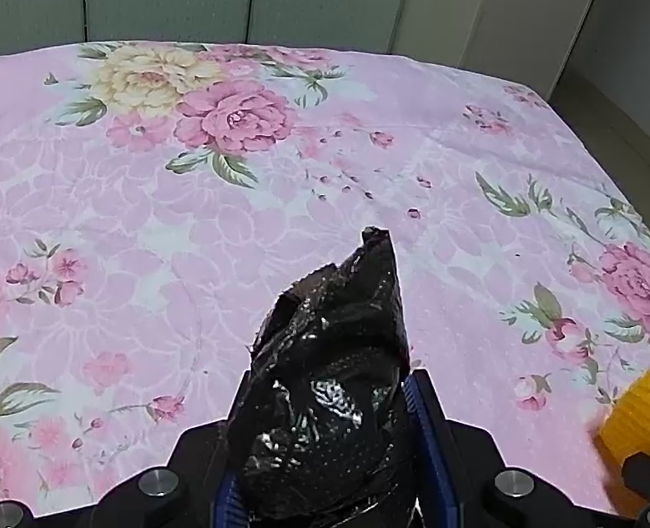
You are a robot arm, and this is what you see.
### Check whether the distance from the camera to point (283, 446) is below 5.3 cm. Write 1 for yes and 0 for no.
0

